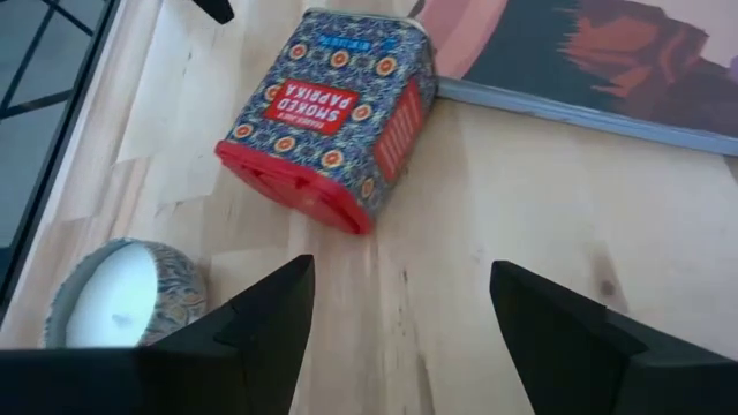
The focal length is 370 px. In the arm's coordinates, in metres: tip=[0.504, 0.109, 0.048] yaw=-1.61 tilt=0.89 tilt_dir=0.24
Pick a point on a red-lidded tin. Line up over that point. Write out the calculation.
Red-lidded tin: at (316, 145)
Where the gripper would land: (435, 307)
Gap right in the picture ≈ -0.033 m
Gap up in the picture ≈ 0.053 m
Picture right, in the arm's axes = (cos(yaw), sin(yaw)) = (cos(-1.61), sin(-1.61)) = (-0.039, -0.999)
Picture up, in the arm's axes = (-sin(yaw), cos(yaw)) = (0.999, -0.039)
Move = gap right × picture right + gap up × picture up = -0.033 × (-0.039, -0.999) + 0.053 × (0.999, -0.039) = (0.054, 0.031) m
Goal = tip + move = (0.504, 0.109) + (0.054, 0.031) = (0.558, 0.140) m
Length of the move = √(0.054² + 0.031²) = 0.062 m
Lined up before the move (within 0.02 m)? 0.062 ≥ 0.02, so no
